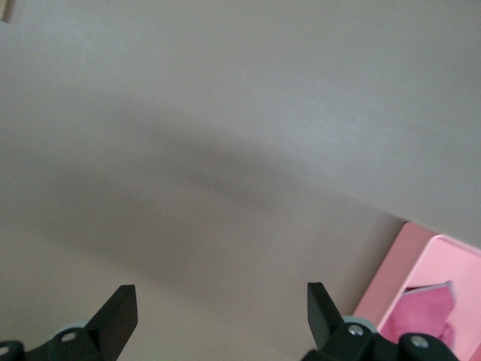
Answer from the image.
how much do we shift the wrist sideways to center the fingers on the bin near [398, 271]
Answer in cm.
Right by 25.7 cm.
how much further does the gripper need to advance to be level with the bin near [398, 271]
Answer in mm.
About 272 mm.
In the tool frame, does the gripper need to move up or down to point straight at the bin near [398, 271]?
Down.
